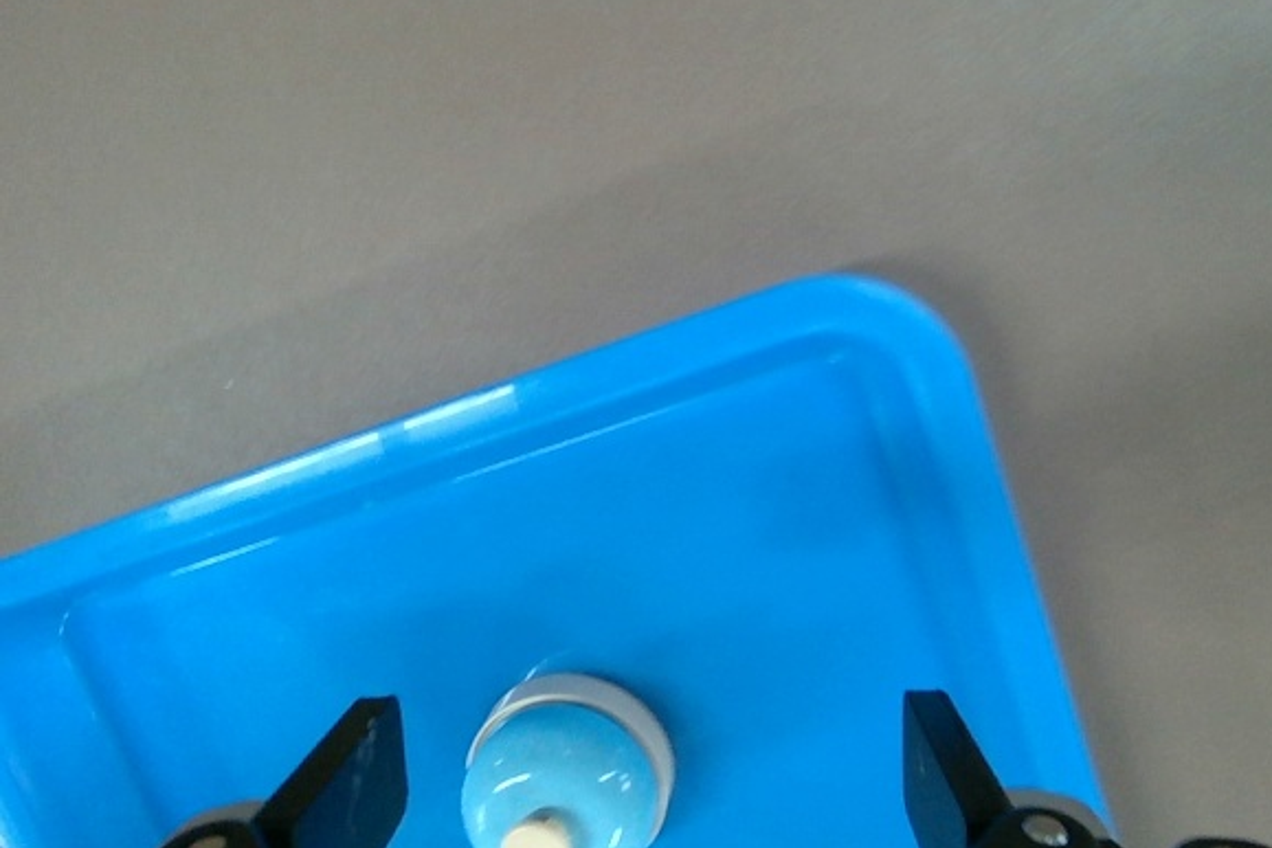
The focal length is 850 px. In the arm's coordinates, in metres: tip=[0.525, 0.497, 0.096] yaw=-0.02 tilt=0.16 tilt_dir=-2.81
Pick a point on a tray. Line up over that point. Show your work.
Tray: pixel (734, 515)
Spot straight below the gripper: (714, 546)
Error right in the image ≈ 0.007 m
Error up in the image ≈ 0.010 m
Image right, in the arm's axes = (cos(yaw), sin(yaw)) = (cos(-0.02), sin(-0.02)) = (1.000, -0.020)
Image up, in the arm's axes = (-sin(yaw), cos(yaw)) = (0.020, 1.000)
Move = error right × image right + error up × image up = 0.007 × (1.000, -0.020) + 0.010 × (0.020, 1.000) = (0.007, 0.010) m
Target = tip + move = (0.525, 0.497) + (0.007, 0.010) = (0.532, 0.507) m
Length of the move = √(0.007² + 0.010²) = 0.012 m
Lined up before the move (within 0.02 m)? 0.012 < 0.02, so yes
